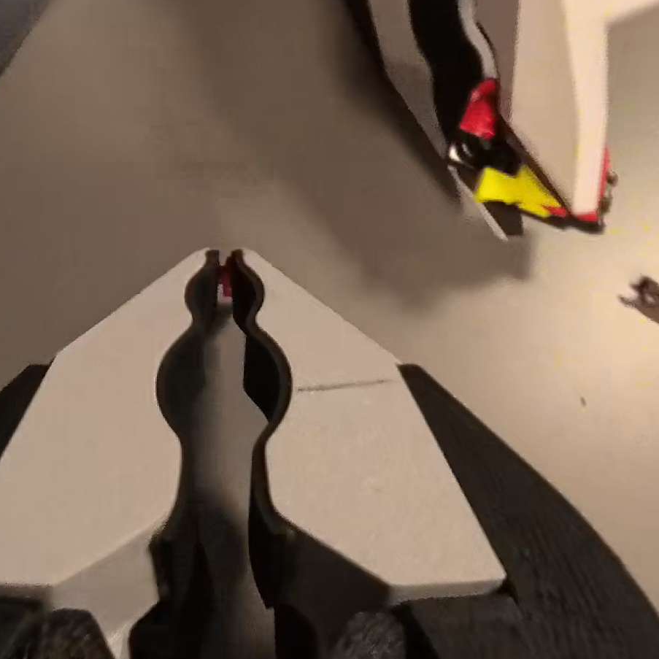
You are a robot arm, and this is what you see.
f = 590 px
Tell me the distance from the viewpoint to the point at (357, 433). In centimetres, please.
8.6 cm or so.
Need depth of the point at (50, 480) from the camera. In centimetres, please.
It's roughly 7.2 cm from the lens.
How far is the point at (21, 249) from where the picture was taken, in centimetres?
The point at (21, 249) sits about 16.1 cm away.
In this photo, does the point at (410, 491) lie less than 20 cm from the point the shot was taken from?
yes
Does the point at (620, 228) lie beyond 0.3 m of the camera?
no
